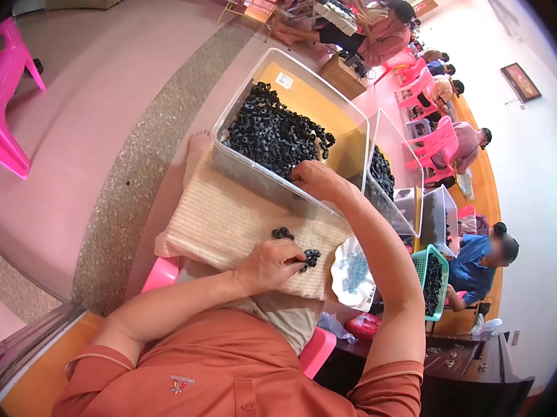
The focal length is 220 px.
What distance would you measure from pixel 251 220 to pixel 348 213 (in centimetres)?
18.9

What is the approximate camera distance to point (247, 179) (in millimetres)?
410

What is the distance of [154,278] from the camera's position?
321 mm

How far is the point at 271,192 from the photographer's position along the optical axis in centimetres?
44.1

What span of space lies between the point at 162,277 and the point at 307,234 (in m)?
0.329

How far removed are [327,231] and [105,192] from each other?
84.2 cm

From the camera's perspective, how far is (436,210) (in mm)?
803

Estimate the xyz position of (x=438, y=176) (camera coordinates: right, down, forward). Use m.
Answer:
(1.890, -0.379, 1.985)

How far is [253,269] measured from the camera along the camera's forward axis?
32.8cm

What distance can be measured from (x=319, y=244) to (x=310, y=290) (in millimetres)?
112

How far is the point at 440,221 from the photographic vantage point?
759mm

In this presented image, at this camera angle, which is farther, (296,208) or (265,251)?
(296,208)

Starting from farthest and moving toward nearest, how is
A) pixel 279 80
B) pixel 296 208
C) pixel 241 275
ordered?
pixel 279 80, pixel 296 208, pixel 241 275

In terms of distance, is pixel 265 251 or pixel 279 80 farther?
pixel 279 80

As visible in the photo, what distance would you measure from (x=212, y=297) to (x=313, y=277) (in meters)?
0.268

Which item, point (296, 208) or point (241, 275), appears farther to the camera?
point (296, 208)

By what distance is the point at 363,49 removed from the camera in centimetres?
135.9

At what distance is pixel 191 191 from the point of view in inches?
14.91

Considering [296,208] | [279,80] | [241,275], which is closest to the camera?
[241,275]

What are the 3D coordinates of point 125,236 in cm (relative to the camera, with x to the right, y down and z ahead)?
(-59.9, 10.9, 68.2)

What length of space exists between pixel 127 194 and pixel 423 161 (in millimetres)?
2539

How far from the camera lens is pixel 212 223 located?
38.9 cm

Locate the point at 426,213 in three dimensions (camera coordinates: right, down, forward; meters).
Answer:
(0.732, 0.021, 0.876)
